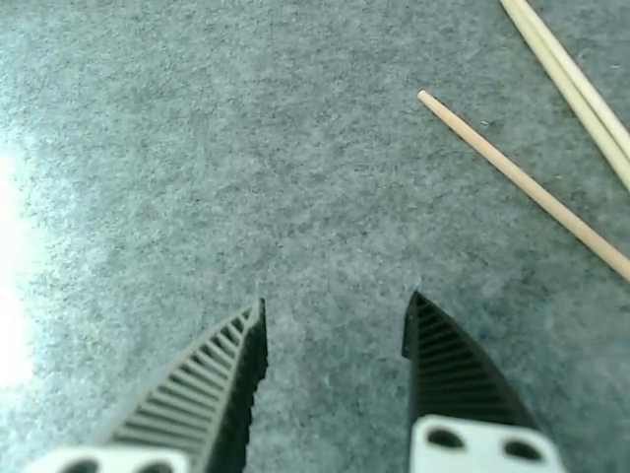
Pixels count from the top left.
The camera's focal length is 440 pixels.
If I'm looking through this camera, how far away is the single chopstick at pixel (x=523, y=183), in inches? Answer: About 7 inches.
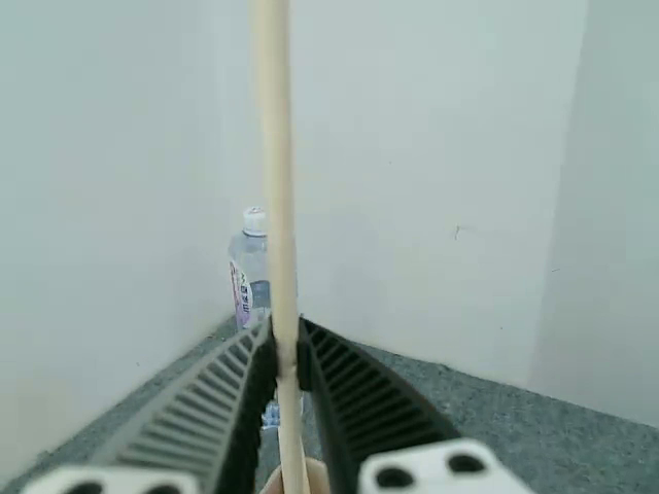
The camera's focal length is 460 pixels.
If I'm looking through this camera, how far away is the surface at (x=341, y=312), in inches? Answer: About 26 inches.
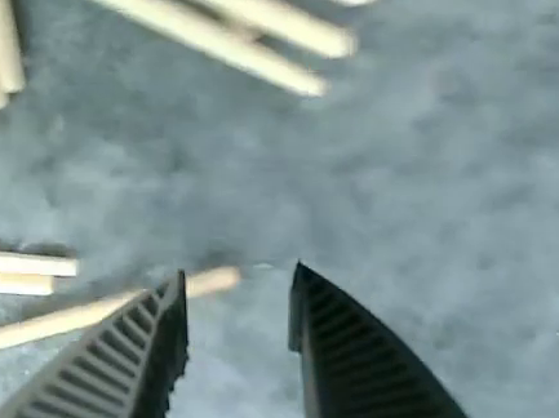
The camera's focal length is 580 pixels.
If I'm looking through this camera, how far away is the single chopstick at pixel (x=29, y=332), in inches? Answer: About 6 inches.
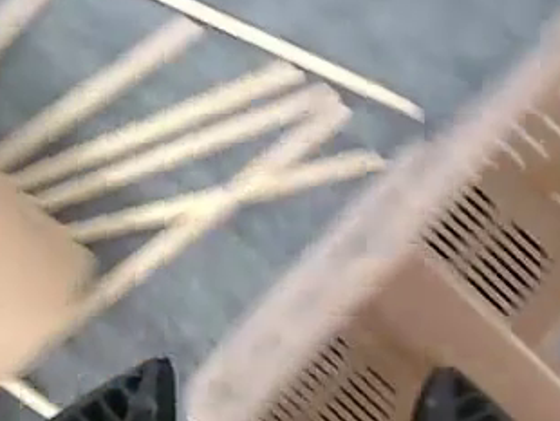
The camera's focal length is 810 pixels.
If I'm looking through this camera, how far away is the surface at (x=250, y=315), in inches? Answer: About 12 inches.
